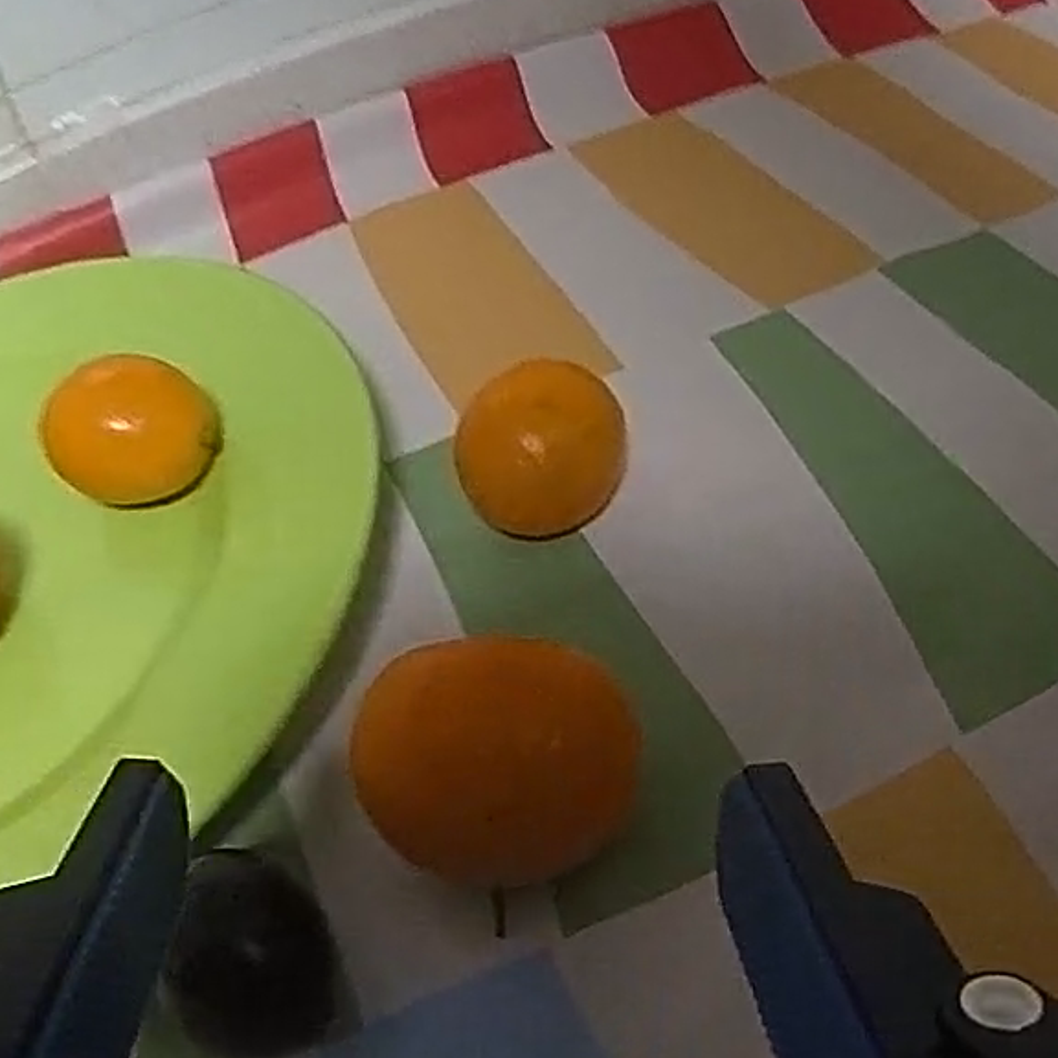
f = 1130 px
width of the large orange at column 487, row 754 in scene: 4 centimeters.
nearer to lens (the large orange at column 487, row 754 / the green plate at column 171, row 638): The large orange.
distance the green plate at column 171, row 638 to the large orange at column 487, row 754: 8 centimeters.
